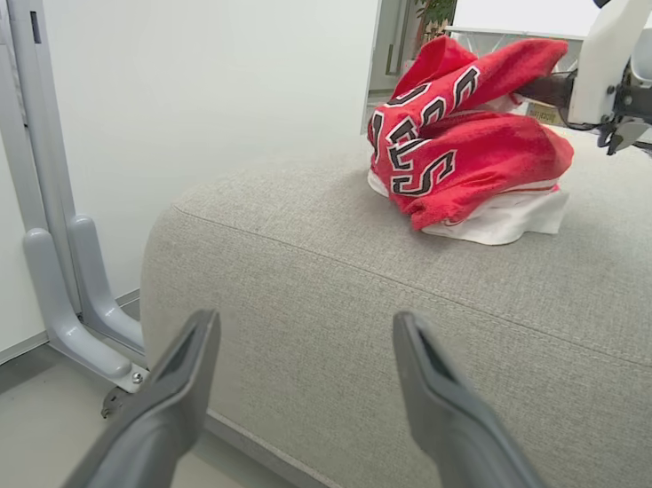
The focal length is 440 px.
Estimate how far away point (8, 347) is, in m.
0.612
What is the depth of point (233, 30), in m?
0.782
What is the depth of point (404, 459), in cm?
35.4
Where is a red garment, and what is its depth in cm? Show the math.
Pixel: (453, 156)
Edges: (368, 136), (543, 127)
Size in the image = √((543 - 368)² + (136 - 127)²) = 175 px
Actual size ≈ 14.3 cm
Distance = focal length × actual size / size in the image = 440 × 14.3 / 175 = 36.0 cm
